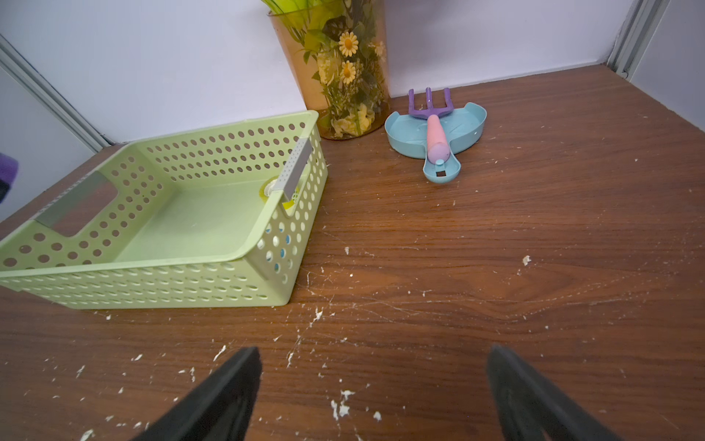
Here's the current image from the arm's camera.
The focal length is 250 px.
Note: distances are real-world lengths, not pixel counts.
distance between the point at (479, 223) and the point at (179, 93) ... 0.674 meters.
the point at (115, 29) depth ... 0.486 meters.
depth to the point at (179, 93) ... 0.558 meters.
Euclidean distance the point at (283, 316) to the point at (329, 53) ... 0.316 meters.
